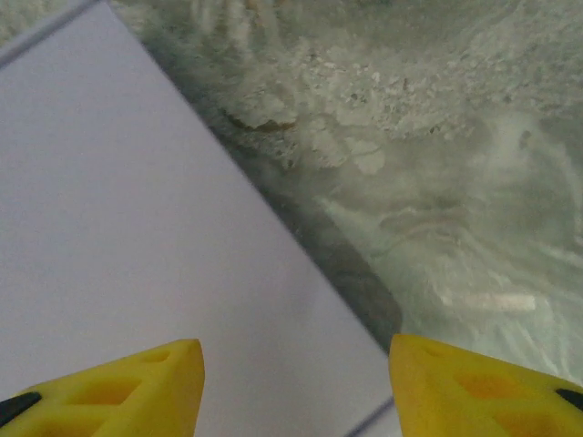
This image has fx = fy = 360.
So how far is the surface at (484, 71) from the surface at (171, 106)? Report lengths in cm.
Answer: 10.8 cm
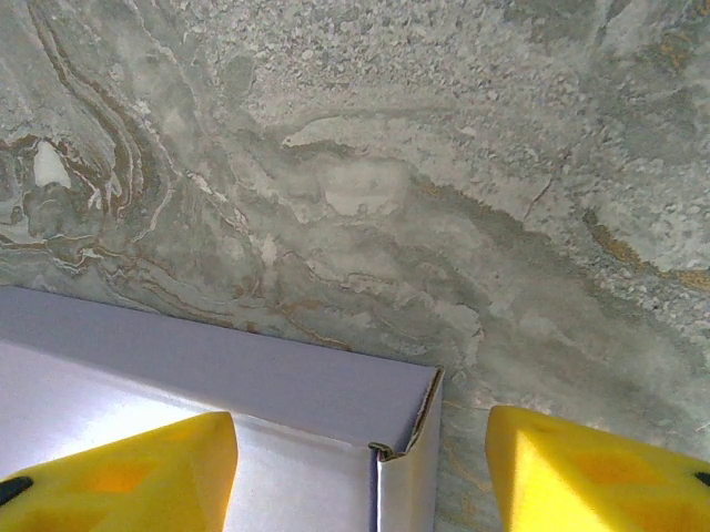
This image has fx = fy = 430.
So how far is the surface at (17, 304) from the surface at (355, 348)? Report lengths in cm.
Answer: 15.0 cm
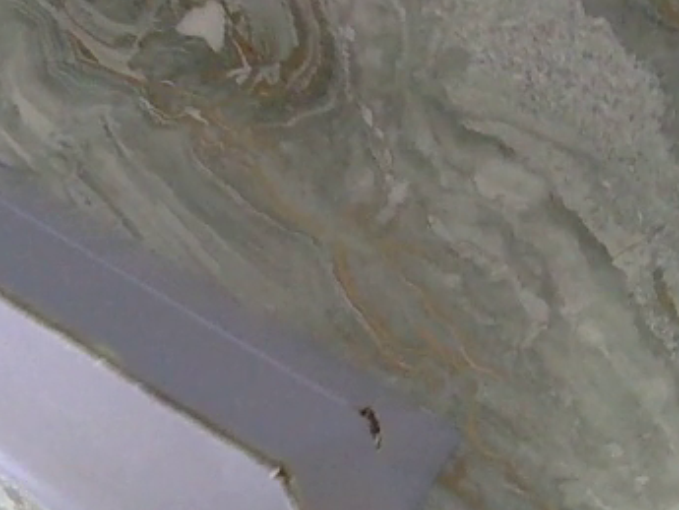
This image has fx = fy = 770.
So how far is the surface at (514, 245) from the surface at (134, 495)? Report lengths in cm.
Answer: 17.2 cm
